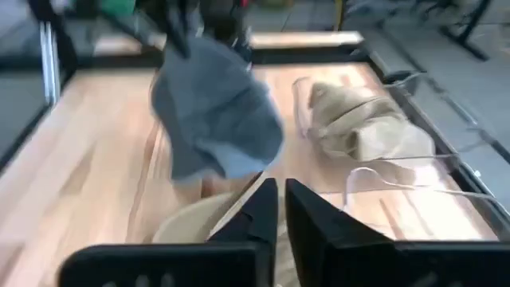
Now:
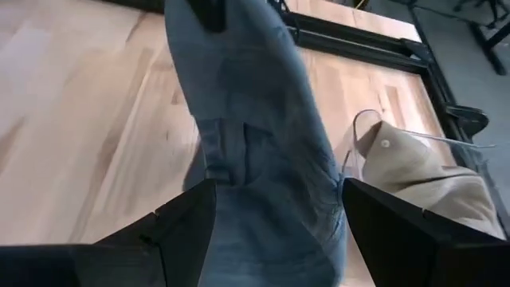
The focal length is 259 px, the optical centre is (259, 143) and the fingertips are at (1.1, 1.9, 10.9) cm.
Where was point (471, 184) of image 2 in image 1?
[382, 103]
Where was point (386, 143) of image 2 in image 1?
[320, 92]
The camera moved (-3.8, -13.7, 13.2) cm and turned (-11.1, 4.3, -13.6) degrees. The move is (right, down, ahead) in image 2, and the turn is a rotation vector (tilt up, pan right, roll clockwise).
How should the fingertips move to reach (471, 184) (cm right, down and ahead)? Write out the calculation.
Match in image 1: (382, 103)
Lens distortion: small
With the camera's turn undone = (382, 103) rotated by (11.1, -4.3, 13.6) degrees = (375, 81)
Parallax in y = 81 - 184 = -103 px
Pixels from centre = 81 - 143 = -62 px
Depth = (focal length * move down - pixels from centre * move ahead) / parallax = (259 * (-13.7) - (-62) * 13.2) / (-103) = (-3548.3 - (-818.4)) / (-103) = -2729.9 / (-103) = 26.5 cm
Right of the camera: about 22.0 cm
Down from the camera: about 4.3 cm
From the fingertips = (right, down, depth) - fingertips = (22.0, 4.3, 26.5) - (1.1, 1.9, 10.9) = (20.9, 2.4, 15.6) cm
Between the fingers? no
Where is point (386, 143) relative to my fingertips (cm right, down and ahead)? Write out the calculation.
Match in image 1: (320, 92)
Lens distortion: small
With the camera's turn undone = (320, 92) rotated by (11.1, -4.3, 13.6) degrees = (319, 53)
Parallax in y = 53 - 143 = -90 px
Pixels from centre = 53 - 143 = -90 px
Depth = (focal length * move down - pixels from centre * move ahead) / parallax = (259 * (-13.7) - (-90) * 13.2) / (-90) = (-3548.3 - (-1188)) / (-90) = -2360.3 / (-90) = 26.2 cm
Right of the camera: about 13.0 cm
Down from the camera: about 0.0 cm
From the fingertips = (right, down, depth) - fingertips = (13.0, 0.0, 26.2) - (1.1, 1.9, 10.9) = (11.9, -1.9, 15.3) cm
Between the fingers? no
